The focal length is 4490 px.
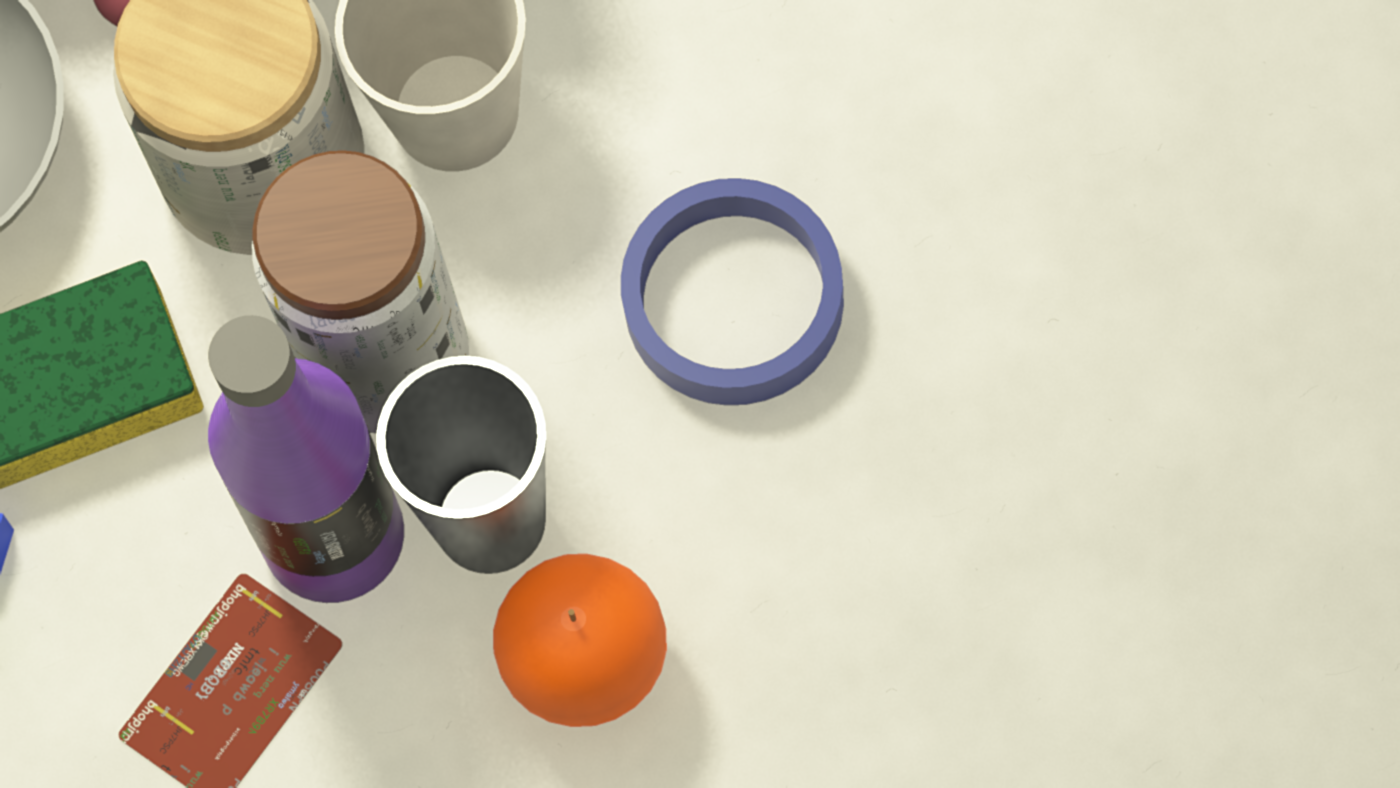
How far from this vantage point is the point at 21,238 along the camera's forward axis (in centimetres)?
191.2

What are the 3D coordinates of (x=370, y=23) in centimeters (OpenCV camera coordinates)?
(-13.7, -15.4, 186.4)

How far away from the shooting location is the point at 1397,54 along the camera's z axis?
1904 millimetres

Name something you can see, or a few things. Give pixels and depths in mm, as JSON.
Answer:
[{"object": "jar", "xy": [356, 274], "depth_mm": 1734}]

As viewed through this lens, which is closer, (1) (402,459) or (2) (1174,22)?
(1) (402,459)

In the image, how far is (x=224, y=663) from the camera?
6.060 feet

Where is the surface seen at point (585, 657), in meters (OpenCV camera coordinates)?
(-0.045, 0.104, 1.776)

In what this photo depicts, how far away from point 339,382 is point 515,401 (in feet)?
0.267

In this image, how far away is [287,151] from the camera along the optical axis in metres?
1.808

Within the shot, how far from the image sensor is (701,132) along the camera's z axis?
1.910m

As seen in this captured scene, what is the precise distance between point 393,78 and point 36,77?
15.2cm

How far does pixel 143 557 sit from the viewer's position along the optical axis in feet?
6.117

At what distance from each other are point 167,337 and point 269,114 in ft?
0.414

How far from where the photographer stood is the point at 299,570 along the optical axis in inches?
71.24

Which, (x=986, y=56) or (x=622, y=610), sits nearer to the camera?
(x=622, y=610)

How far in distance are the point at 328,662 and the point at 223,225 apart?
0.614 ft

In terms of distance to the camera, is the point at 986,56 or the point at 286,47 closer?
the point at 286,47

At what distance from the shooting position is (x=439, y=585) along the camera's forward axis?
6.081ft
